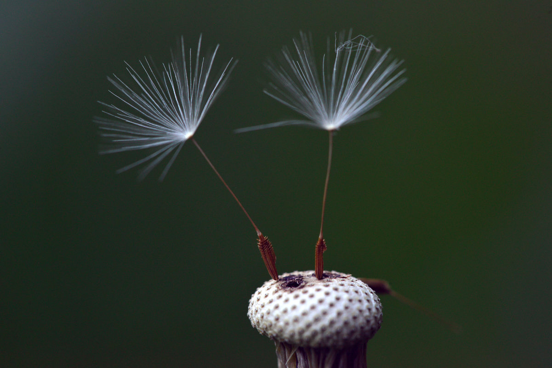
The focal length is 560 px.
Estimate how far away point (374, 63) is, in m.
0.04
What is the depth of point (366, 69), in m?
0.04
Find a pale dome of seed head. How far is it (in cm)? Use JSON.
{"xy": [315, 309], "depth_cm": 3.5}
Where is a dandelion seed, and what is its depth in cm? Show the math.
Location: (332, 92)
Opposite edges: (316, 275), (351, 30)
Size in pixels = √((351 - 316)² + (275 - 30)²) = 247 px
Real size ≈ 1.9 cm
Depth = focal length × real size / size in pixels = 560 × 1.9 / 247 = 4.3 cm
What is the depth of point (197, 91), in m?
0.04
